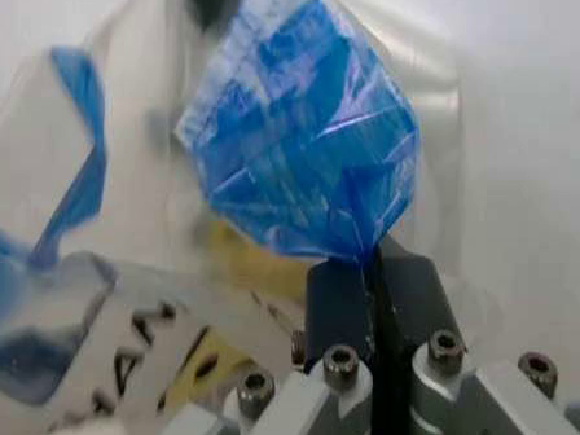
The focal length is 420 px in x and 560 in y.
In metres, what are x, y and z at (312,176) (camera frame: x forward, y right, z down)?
(0.118, 0.006, -0.008)

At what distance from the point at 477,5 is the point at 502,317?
0.587 feet

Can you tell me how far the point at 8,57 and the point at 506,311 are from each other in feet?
1.549

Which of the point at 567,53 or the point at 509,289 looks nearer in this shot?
the point at 567,53

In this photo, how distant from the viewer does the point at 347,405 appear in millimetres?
83

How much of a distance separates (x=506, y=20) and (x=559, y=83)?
4.5cm

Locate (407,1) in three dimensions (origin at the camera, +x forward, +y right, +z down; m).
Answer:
(0.271, 0.076, -0.104)

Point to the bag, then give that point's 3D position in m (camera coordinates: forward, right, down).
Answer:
(303, 166), at (0.118, 0.004, -0.011)

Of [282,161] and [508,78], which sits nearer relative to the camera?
[282,161]

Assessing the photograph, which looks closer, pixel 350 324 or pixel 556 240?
pixel 350 324

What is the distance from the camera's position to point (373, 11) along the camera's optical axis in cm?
27.8

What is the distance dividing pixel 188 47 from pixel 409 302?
0.265 m

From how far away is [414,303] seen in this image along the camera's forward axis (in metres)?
0.103

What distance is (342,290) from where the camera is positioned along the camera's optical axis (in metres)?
0.111

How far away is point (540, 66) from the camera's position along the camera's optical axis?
0.256 metres

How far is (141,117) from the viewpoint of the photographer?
1.147 ft

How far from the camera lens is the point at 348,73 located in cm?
11.7

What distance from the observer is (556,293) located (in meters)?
0.300
